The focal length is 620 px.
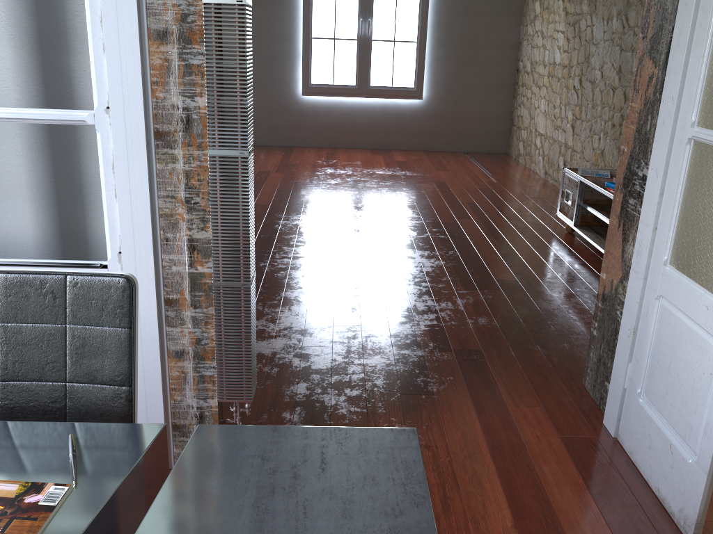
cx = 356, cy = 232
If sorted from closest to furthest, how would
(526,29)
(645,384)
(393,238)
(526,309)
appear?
(645,384)
(526,309)
(393,238)
(526,29)

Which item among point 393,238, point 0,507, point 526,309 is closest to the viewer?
point 0,507

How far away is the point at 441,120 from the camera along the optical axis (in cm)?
827

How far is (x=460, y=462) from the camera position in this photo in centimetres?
216

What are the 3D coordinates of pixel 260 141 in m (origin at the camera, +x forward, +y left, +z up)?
(8.29, 1.30, 1.23)

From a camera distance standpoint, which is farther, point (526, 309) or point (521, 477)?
point (526, 309)

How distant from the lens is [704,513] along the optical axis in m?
1.82

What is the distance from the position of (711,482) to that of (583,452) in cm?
50

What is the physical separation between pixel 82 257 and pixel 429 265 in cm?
235

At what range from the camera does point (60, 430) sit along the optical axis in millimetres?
1189

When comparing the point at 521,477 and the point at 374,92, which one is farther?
the point at 374,92

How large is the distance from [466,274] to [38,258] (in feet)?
8.29

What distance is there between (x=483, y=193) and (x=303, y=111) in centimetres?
314

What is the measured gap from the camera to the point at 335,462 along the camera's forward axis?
1128 millimetres

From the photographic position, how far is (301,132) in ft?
27.1

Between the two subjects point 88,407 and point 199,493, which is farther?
point 88,407

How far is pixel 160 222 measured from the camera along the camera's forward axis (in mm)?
1807

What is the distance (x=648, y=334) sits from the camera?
2114mm

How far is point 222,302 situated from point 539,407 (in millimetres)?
1416

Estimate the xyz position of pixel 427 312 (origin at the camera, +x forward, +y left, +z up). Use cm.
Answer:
(335, -39, -44)

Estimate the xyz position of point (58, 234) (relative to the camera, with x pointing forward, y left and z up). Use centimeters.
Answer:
(219, 106, -1)

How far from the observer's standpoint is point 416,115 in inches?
325

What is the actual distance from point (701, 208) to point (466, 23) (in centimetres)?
661
